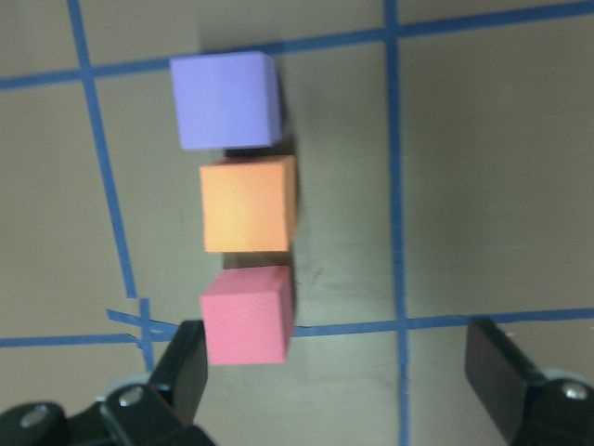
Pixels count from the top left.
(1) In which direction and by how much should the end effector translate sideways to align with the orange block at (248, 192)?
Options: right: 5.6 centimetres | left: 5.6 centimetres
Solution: left: 5.6 centimetres
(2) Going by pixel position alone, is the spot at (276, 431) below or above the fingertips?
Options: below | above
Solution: below
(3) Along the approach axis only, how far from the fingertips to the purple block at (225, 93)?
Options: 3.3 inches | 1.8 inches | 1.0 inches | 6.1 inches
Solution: 6.1 inches
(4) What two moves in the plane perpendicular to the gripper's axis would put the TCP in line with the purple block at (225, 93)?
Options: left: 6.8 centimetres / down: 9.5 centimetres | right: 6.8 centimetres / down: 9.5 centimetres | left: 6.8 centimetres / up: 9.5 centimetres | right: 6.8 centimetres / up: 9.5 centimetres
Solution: left: 6.8 centimetres / up: 9.5 centimetres
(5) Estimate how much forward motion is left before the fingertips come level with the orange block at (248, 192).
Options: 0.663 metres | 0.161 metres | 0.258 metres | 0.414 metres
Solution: 0.161 metres
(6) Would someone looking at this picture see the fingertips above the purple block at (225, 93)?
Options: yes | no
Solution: no
